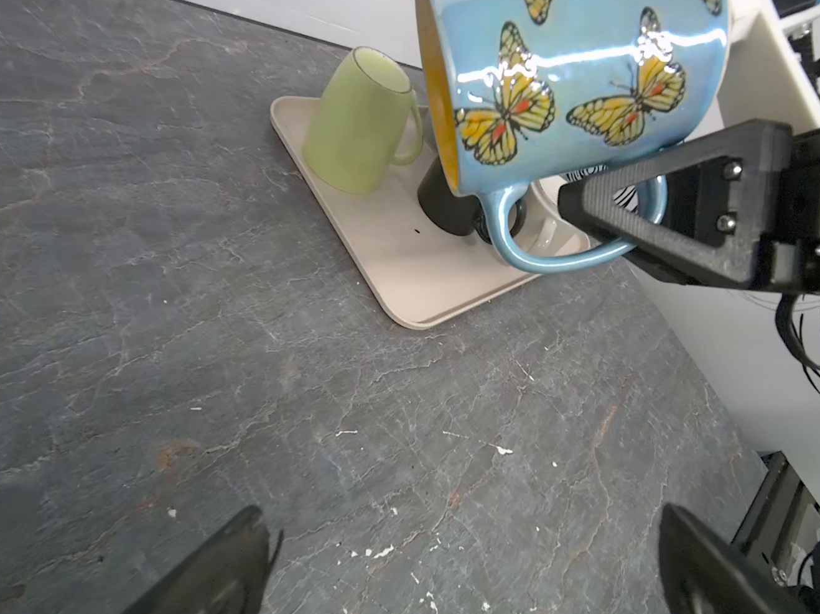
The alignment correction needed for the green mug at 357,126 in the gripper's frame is 96 millimeters to the left and 37 millimeters up.
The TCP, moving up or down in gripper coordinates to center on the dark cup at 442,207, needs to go 47 millimeters down.
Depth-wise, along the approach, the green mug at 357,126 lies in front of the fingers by 325 millimeters.
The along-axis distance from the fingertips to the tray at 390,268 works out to 292 millimeters.
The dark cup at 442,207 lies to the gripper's left.
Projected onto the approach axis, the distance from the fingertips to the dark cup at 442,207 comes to 374 millimeters.
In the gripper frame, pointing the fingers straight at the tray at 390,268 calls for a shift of 71 millimeters to the left and 77 millimeters down.
